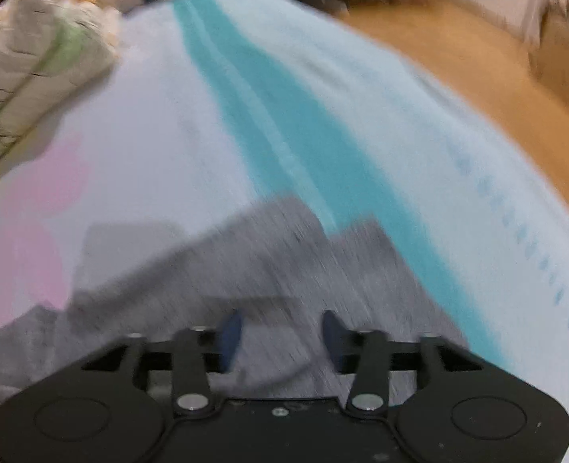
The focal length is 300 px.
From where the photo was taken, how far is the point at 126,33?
48.5cm

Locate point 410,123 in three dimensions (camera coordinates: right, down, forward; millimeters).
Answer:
(113, -99, 242)

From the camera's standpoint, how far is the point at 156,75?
33.7 cm

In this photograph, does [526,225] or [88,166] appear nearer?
[526,225]

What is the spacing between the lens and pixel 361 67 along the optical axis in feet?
0.944

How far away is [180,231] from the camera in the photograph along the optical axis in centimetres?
20.6

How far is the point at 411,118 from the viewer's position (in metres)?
0.245

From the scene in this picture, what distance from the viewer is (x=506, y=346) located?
0.516ft

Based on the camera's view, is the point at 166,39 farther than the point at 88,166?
Yes

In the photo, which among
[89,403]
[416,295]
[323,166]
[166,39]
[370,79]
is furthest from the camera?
[166,39]

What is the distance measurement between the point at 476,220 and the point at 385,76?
181 mm

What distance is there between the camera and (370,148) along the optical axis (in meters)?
0.230

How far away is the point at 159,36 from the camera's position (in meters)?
0.427

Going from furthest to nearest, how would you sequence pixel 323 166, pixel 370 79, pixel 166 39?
pixel 166 39 > pixel 370 79 > pixel 323 166

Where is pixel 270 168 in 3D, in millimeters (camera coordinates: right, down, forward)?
(-10, -48, 226)

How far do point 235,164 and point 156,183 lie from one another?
69mm

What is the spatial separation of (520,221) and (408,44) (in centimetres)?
126.9

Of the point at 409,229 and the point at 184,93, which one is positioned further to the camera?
the point at 184,93

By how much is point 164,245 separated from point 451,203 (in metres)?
0.215

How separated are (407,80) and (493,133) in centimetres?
10.5

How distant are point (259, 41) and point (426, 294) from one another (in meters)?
0.361

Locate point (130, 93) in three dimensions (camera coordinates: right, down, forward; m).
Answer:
(-0.197, -0.184, 0.324)

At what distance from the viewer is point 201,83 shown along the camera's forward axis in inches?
11.95
